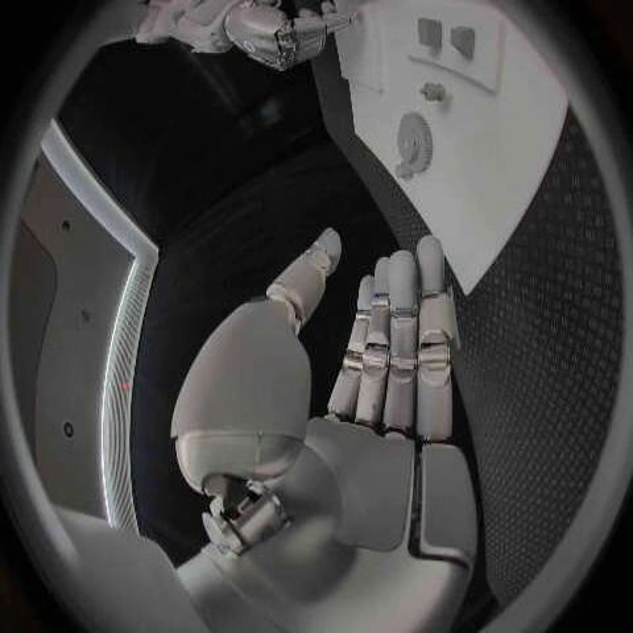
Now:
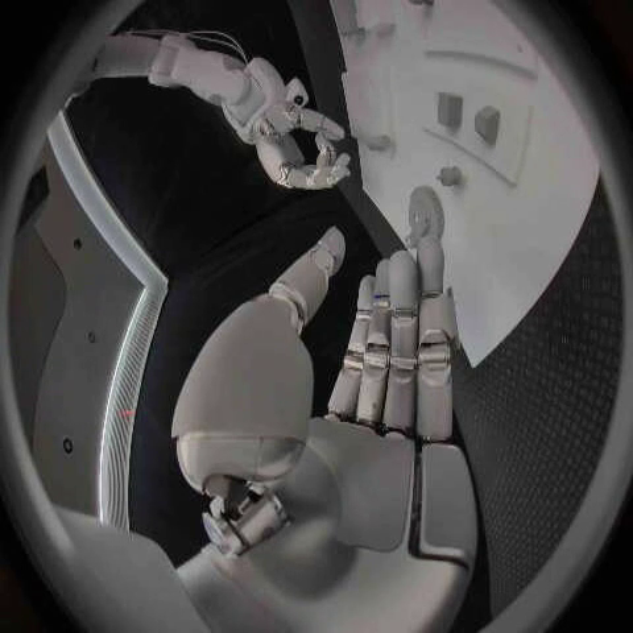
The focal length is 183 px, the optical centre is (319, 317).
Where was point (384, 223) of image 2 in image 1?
[374, 161]
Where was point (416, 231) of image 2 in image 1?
[405, 158]
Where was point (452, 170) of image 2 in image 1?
[436, 87]
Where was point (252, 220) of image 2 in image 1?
[242, 180]
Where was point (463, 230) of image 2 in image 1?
[451, 146]
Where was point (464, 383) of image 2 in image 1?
[459, 312]
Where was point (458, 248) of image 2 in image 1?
[446, 166]
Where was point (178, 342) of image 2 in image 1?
[171, 309]
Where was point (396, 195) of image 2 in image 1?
[385, 128]
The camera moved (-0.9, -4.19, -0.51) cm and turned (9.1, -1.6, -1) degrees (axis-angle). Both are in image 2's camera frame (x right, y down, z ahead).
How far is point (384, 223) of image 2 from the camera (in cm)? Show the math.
Match in image 1: (374, 161)
Lens distortion: too large to triangulate
Depth ≈ 33.3 cm
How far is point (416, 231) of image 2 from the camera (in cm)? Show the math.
Match in image 1: (405, 158)
Lens distortion: too large to triangulate
Depth ≈ 19.9 cm
